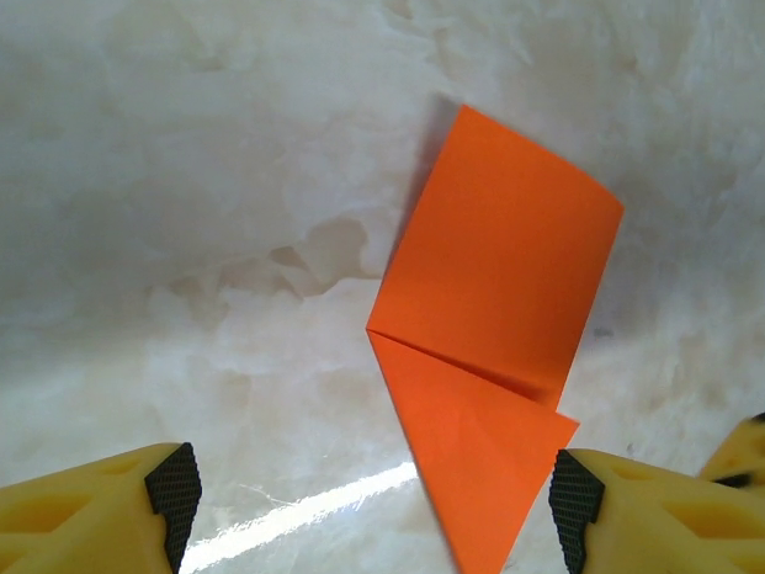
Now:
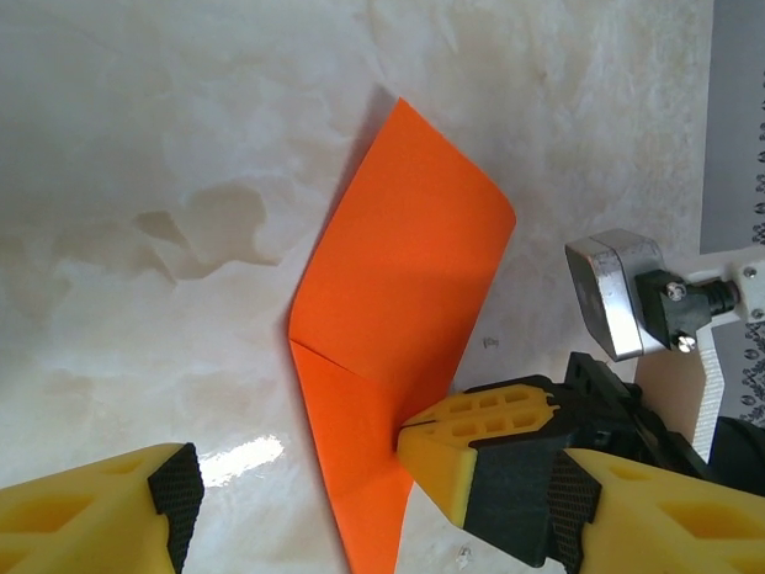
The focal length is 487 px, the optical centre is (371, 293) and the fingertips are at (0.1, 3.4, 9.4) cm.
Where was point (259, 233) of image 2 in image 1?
[363, 253]
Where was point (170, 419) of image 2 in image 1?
[308, 406]
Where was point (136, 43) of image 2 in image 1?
[257, 125]
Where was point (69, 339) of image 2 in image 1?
[232, 346]
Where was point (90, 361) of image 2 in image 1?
[247, 362]
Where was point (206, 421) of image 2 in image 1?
[336, 408]
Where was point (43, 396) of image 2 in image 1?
[219, 389]
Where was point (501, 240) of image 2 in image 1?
[607, 231]
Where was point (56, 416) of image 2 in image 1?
[228, 404]
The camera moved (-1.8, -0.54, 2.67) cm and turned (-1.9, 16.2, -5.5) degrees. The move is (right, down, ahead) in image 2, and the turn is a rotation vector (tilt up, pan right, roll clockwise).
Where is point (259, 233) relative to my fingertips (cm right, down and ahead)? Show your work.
In image 1: (363, 253)
Lens distortion: small
With the camera's turn undone = (363, 253) rotated by (1.9, -16.2, 5.5) degrees = (226, 227)
Disparity in x = 226 - 259 = -33 px
Pixels from centre = 226 - 371 = -145 px
Depth = (focal length * move right - pixels from centre * move ahead) / disparity = (487 * (-1.8) - (-145) * 2.67) / (-33) = (-876.6 - (-387.15)) / (-33) = -489.45 / (-33) = 14.8 cm
Right of the camera = (x - centre x) * depth / focal length = (259 - 371) * 14.8 / 487 = -3.4 cm
Down from the camera = (y - centre y) * depth / focal length = (233 - 293) * 14.8 / 487 = -1.8 cm
From the fingertips = (right, down, depth) - fingertips = (-3.4, -1.8, 14.8) - (0.1, 3.4, 9.4) = (-3.5, -5.2, 5.4) cm
Between the fingers? no
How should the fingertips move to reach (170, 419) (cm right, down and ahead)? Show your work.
In image 1: (308, 406)
Lens distortion: small
With the camera's turn undone = (308, 406) rotated by (1.9, -16.2, 5.5) degrees = (149, 384)
Disparity in y = 384 - 419 = -35 px
Pixels from centre = 384 - 293 = 91 px
Depth = (focal length * move down - pixels from centre * move ahead) / disparity = (487 * (-0.54) - 91 * 2.67) / (-35) = (-262.98 - 242.97) / (-35) = -505.95 / (-35) = 14.5 cm
Right of the camera = (x - centre x) * depth / focal length = (170 - 371) * 14.5 / 487 = -6.0 cm
Down from the camera = (y - centre y) * depth / focal length = (419 - 293) * 14.5 / 487 = 3.8 cm
From the fingertips = (right, down, depth) - fingertips = (-6.0, 3.8, 14.5) - (0.1, 3.4, 9.4) = (-6.1, 0.4, 5.1) cm
Between the fingers? no
